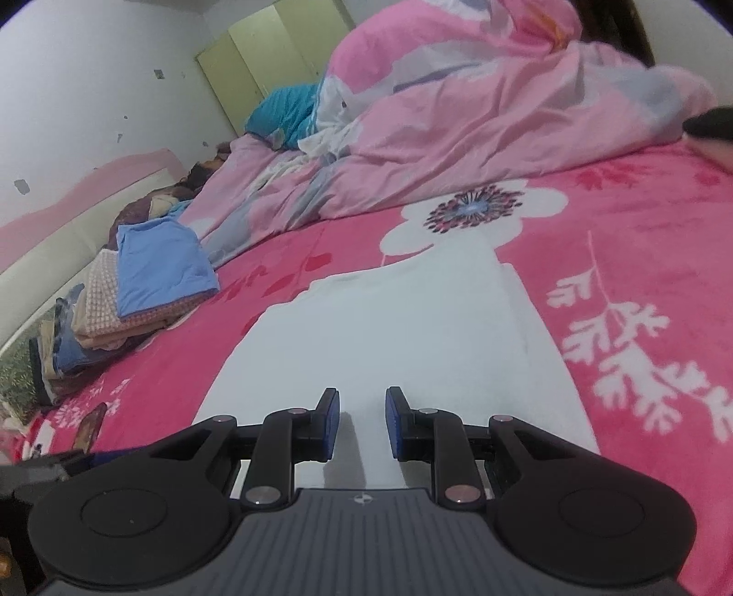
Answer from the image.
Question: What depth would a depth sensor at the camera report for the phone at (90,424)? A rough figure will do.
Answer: The depth is 14 inches.

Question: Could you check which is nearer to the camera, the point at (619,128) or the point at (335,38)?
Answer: It looks like the point at (619,128) is nearer.

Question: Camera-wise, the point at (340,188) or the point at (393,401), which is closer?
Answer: The closer one is the point at (393,401).

